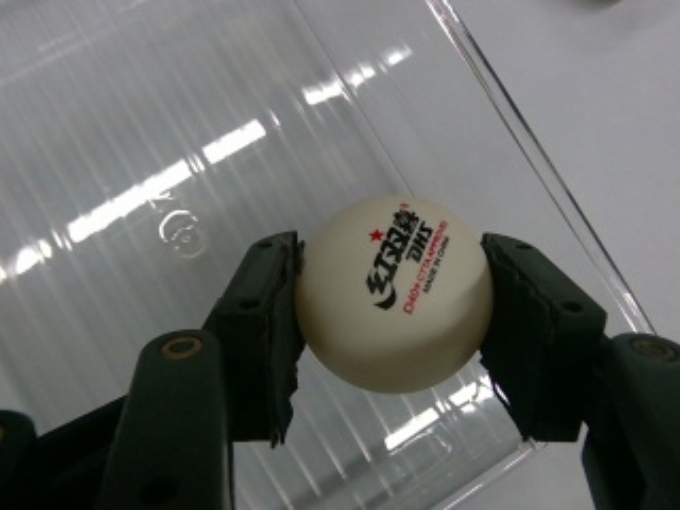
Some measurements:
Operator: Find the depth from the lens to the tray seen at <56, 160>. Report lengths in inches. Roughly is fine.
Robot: It's about 6 inches away.
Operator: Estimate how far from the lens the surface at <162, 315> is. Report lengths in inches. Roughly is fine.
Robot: 6 inches from the camera.
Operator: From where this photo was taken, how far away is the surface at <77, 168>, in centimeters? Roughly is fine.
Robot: Approximately 16 centimeters.
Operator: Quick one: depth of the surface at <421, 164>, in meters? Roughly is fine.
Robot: I'd say 0.17 meters.
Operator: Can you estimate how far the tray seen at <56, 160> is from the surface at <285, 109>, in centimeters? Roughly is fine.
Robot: I get 8 centimeters.
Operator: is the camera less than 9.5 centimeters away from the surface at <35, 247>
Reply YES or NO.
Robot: NO
